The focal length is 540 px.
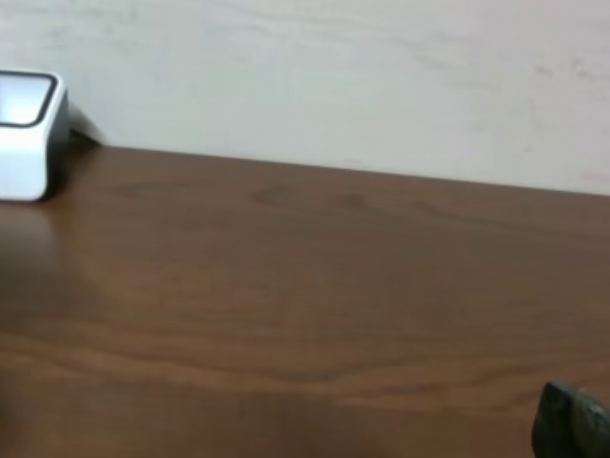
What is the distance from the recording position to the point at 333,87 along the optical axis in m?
0.568

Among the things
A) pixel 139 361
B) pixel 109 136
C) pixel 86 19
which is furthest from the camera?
pixel 109 136

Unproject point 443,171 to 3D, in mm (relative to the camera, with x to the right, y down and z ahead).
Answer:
(151, -63, 617)

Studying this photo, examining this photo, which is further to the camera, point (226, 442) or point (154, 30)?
point (154, 30)

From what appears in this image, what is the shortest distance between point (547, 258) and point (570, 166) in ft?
0.552

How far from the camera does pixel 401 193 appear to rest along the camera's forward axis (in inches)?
22.75

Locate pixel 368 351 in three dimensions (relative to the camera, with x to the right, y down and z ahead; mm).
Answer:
(41, 81, 360)

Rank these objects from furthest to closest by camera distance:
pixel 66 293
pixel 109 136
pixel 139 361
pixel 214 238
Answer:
1. pixel 109 136
2. pixel 214 238
3. pixel 66 293
4. pixel 139 361

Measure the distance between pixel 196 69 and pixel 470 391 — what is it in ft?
1.311

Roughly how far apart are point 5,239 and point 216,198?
189mm

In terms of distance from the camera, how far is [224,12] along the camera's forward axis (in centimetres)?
52.8

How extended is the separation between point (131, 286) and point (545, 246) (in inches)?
14.59

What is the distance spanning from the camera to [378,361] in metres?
0.354

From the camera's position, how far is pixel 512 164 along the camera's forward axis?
2.016 ft

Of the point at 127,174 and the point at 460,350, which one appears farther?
the point at 127,174

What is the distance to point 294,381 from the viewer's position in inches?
12.91

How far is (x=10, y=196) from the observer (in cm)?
45.2

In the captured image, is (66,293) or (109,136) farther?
(109,136)

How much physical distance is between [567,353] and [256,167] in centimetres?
34.0

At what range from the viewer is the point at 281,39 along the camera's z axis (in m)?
0.543

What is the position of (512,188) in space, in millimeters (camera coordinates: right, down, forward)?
(228, -45, 628)

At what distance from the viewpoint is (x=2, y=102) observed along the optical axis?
1.550 feet

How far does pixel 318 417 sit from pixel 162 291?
0.479 feet
